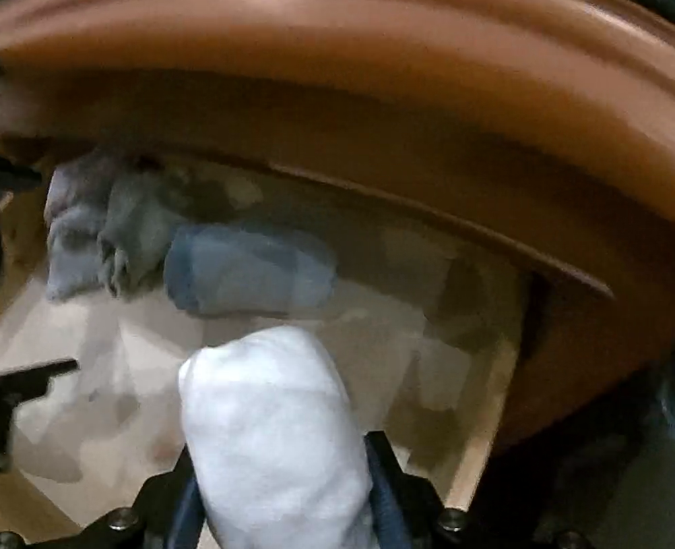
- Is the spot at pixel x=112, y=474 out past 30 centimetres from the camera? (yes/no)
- no
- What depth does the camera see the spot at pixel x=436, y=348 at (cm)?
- 24.7 centimetres
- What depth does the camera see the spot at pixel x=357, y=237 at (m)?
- 0.293 metres
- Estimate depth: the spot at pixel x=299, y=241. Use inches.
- 9.5 inches
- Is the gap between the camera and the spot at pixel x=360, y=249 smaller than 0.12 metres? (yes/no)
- no
